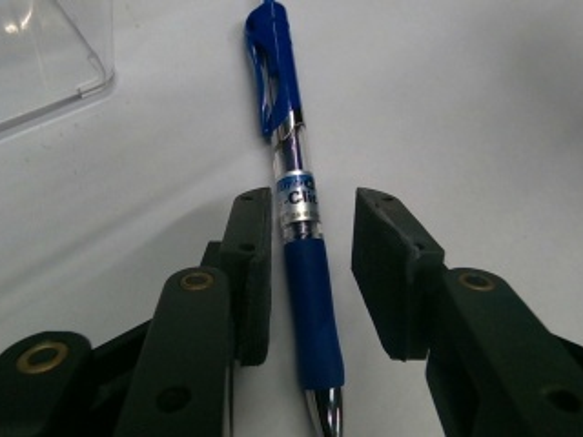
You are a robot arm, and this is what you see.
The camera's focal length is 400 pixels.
depth of the surface at (x=214, y=48)
Use inches. Digits only. 5.3
What distance is there between the surface at (x=332, y=159) and the surface at (x=115, y=223) (inches)? Digits only. 2.8
Distance of the surface at (x=115, y=223) from the lens (inches)? Digits only. 4.1
Kindly provide the distance between the surface at (x=153, y=201) and the surface at (x=153, y=297). Use inches. Digits only. 1.0
